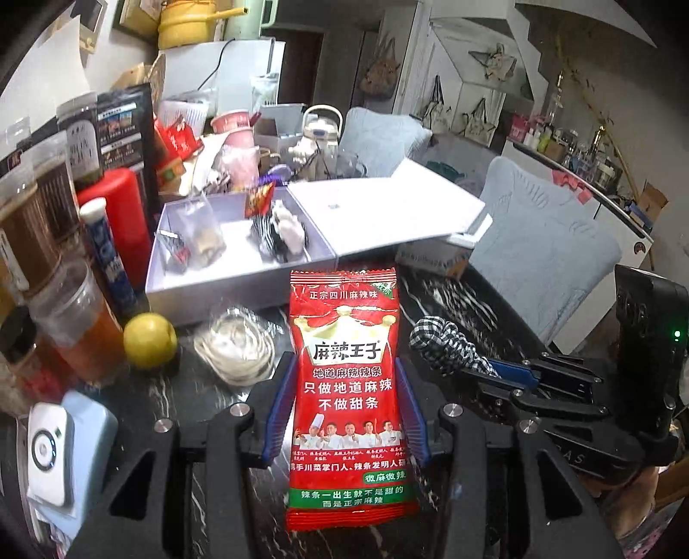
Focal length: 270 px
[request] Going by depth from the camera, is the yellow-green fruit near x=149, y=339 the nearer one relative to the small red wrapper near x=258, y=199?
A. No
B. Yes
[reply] B
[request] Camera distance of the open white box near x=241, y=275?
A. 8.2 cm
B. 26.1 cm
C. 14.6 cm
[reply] B
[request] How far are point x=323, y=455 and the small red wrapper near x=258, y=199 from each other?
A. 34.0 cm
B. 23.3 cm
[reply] A
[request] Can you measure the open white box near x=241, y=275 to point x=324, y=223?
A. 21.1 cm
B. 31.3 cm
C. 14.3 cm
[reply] C
